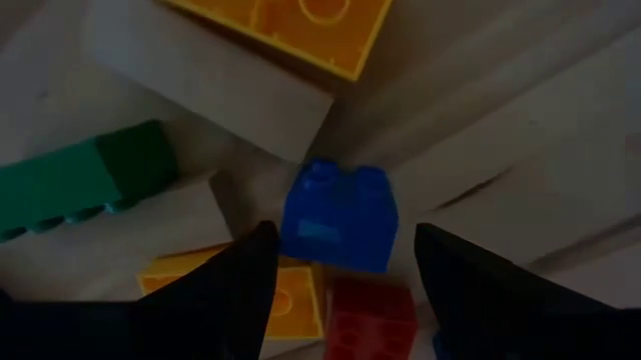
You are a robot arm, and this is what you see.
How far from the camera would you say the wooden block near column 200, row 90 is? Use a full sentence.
Measured from the camera, the wooden block near column 200, row 90 is 98 mm away.
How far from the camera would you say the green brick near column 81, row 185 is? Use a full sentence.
Measured from the camera, the green brick near column 81, row 185 is 95 mm away.
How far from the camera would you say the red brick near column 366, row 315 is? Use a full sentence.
Measured from the camera, the red brick near column 366, row 315 is 118 mm away.
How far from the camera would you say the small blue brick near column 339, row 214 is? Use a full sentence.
Measured from the camera, the small blue brick near column 339, row 214 is 88 mm away.
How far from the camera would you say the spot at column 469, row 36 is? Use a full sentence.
Measured from the camera, the spot at column 469, row 36 is 99 mm away.
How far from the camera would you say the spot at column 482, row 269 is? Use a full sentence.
Measured from the camera, the spot at column 482, row 269 is 72 mm away.
